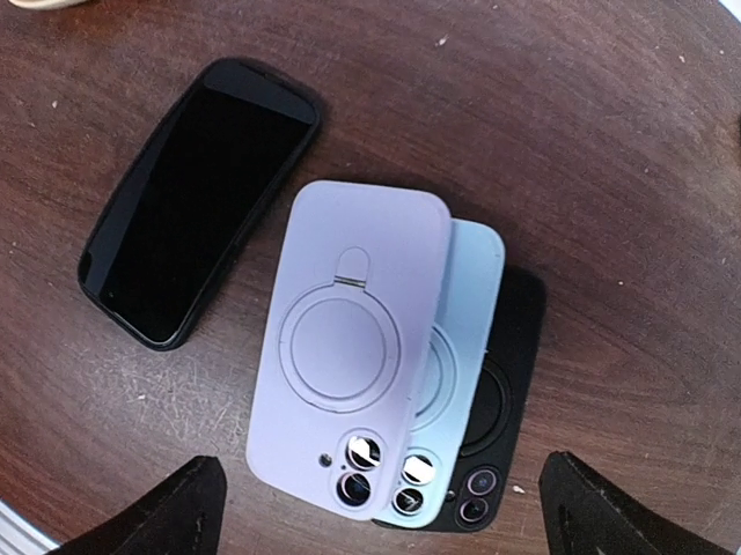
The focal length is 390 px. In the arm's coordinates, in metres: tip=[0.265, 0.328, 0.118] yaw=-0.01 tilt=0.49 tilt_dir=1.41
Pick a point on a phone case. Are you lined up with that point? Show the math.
Phone case: pixel (361, 268)
Spot straight below the gripper: (369, 414)
Offset right in the image ≈ -0.002 m
Offset up in the image ≈ 0.063 m
Image right, in the arm's axes = (cos(yaw), sin(yaw)) = (cos(-0.01), sin(-0.01)) = (1.000, -0.010)
Image up, in the arm's axes = (-sin(yaw), cos(yaw)) = (0.010, 1.000)
Move = offset right × image right + offset up × image up = -0.002 × (1.000, -0.010) + 0.063 × (0.010, 1.000) = (-0.001, 0.063) m
New position = tip + move = (0.265, 0.328) + (-0.001, 0.063) = (0.264, 0.391) m
Length of the move = √((-0.001)² + 0.063²) = 0.063 m
Lined up (within 0.02 m)? 0.063 ≥ 0.02, so no
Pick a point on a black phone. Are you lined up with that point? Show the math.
Black phone: pixel (202, 182)
Spot straight below the gripper: (369, 414)
Offset right in the image ≈ -0.081 m
Offset up in the image ≈ 0.109 m
Image right, in the arm's axes = (cos(yaw), sin(yaw)) = (cos(-0.01), sin(-0.01)) = (1.000, -0.010)
Image up, in the arm's axes = (-sin(yaw), cos(yaw)) = (0.010, 1.000)
Move = offset right × image right + offset up × image up = -0.081 × (1.000, -0.010) + 0.109 × (0.010, 1.000) = (-0.080, 0.110) m
New position = tip + move = (0.265, 0.328) + (-0.080, 0.110) = (0.185, 0.438) m
Length of the move = √((-0.080)² + 0.110²) = 0.136 m
Lined up (within 0.02 m)? 0.136 ≥ 0.02, so no
